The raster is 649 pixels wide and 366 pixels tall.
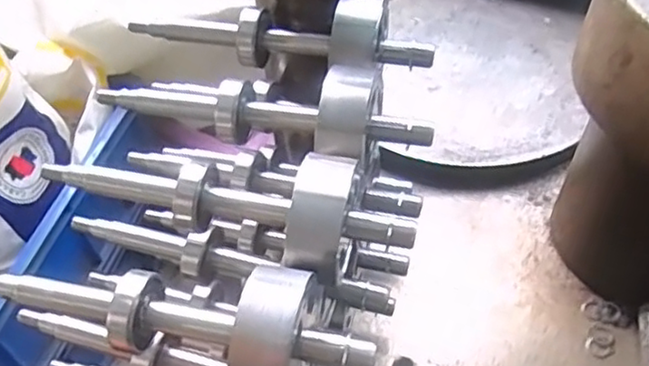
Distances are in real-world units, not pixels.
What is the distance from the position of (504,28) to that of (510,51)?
0.03 metres

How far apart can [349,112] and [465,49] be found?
1.105 ft

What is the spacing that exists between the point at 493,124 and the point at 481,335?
173mm

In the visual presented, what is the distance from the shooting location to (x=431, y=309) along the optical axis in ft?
1.48

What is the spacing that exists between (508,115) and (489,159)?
5.2 centimetres

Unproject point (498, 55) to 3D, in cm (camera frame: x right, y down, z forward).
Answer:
(15.0, -11.0, 57.7)

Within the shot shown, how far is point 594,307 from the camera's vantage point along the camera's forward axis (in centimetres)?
44.9

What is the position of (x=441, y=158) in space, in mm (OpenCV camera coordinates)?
(90, -18, 511)

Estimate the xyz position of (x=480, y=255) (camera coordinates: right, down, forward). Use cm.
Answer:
(11.2, 5.2, 47.7)

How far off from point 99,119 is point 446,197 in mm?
471

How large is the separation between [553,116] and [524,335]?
0.18 meters

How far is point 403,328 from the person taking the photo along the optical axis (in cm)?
44.4

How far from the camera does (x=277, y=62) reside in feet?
1.27

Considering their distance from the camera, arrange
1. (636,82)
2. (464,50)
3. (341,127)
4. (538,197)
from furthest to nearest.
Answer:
1. (464,50)
2. (538,197)
3. (636,82)
4. (341,127)

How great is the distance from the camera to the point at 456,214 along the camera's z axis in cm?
49.7

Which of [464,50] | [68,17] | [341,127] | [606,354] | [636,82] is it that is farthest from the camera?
[68,17]

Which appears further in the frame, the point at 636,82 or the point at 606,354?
the point at 606,354

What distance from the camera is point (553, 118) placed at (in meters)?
0.53

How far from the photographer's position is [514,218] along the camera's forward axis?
495 mm

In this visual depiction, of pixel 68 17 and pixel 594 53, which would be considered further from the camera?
pixel 68 17

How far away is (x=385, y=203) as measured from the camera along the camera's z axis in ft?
1.08

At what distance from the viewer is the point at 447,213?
497 mm

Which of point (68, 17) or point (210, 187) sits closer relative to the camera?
point (210, 187)
